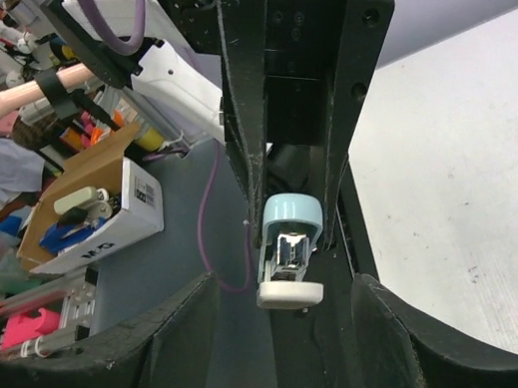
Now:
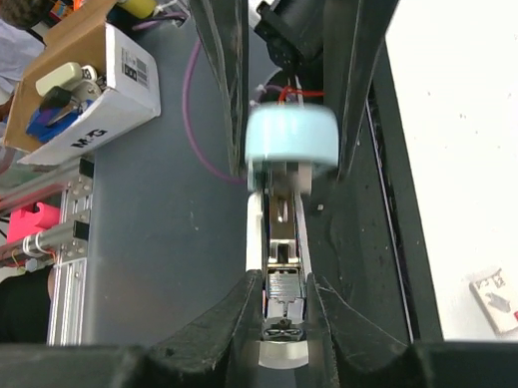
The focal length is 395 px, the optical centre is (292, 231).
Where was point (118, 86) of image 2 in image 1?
[130, 207]
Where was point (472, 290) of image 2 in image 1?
hidden
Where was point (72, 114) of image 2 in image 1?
[84, 229]
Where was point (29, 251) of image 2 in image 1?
[27, 356]
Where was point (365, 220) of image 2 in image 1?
[344, 321]
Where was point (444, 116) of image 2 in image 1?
[402, 234]
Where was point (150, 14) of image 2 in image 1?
[157, 148]
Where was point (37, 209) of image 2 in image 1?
[38, 315]
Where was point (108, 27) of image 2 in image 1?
[125, 160]
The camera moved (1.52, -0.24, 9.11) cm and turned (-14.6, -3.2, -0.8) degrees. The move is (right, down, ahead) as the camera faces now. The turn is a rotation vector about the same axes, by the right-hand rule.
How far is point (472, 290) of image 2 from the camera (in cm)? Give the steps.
In image 1: hidden, so can't triangulate
Estimated depth ≈ 37.8 cm
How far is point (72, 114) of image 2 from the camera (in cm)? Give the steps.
In image 1: (84, 229)
Lens distortion: small
With the camera's turn undone = (84, 229) rotated by (14.6, 3.2, 0.8) degrees = (106, 125)
Disparity in x = 106 - 72 = 34 px
Pixels from centre = 106 - 292 = -186 px
Depth = (focal length × move right - pixels from centre × move ahead) / disparity = (395 × 1.52 - (-186) × 9.11) / 34 = (600.4 - (-1694.46)) / 34 = 2294.86 / 34 = 67.5 cm
